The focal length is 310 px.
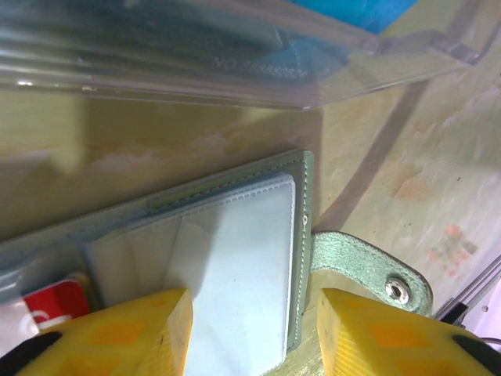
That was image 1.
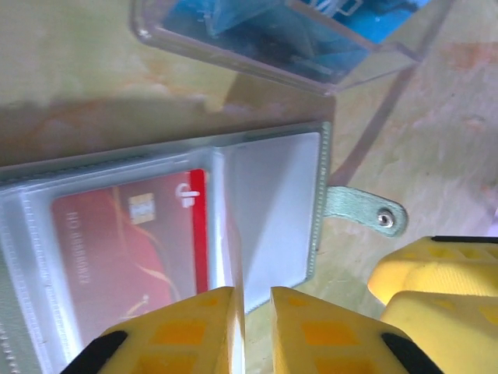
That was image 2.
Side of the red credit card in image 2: left.
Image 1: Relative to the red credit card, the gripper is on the right.
